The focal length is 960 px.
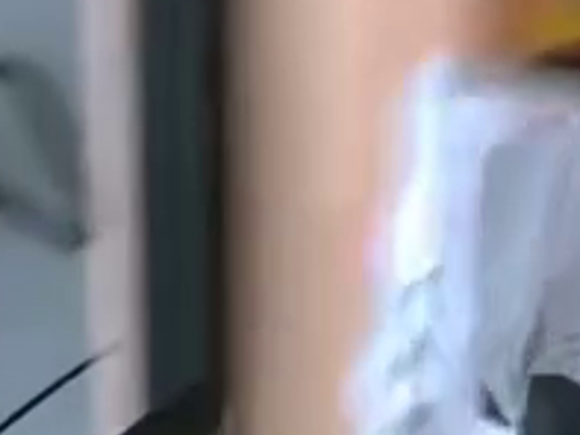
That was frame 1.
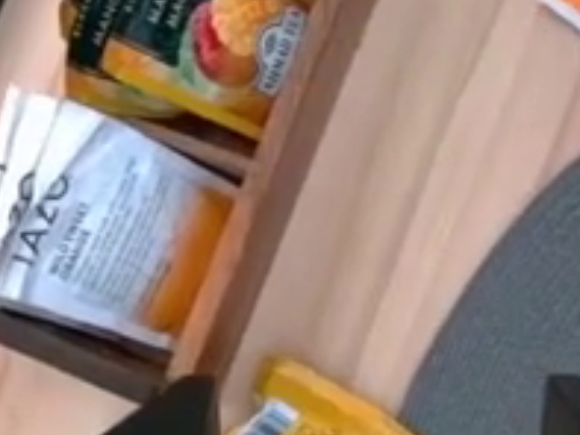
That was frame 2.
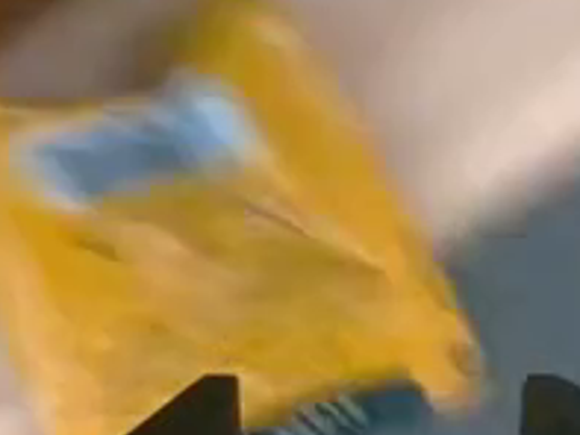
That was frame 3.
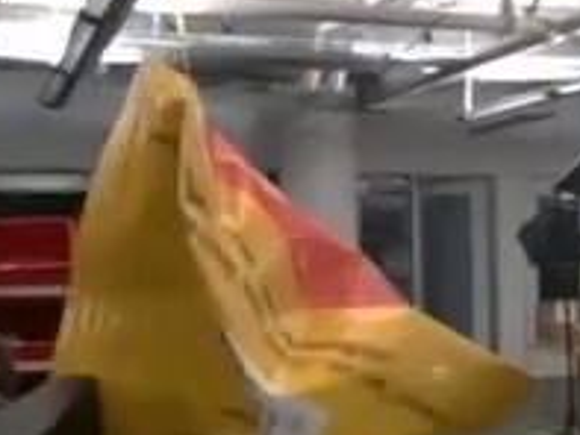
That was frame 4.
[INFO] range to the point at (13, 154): 512 cm.
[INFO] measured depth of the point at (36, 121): 520 cm.
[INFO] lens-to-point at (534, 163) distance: 564 cm.
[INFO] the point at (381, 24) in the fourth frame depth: 524 cm.
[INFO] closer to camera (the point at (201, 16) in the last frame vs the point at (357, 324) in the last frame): The point at (357, 324) in the last frame.
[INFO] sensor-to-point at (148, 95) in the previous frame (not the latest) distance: 14 cm.
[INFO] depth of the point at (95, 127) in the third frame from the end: 30 cm.
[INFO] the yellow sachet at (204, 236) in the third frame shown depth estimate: 14 cm.
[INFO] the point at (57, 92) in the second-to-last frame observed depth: 14 cm.
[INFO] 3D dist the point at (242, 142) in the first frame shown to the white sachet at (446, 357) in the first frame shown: 10 cm.
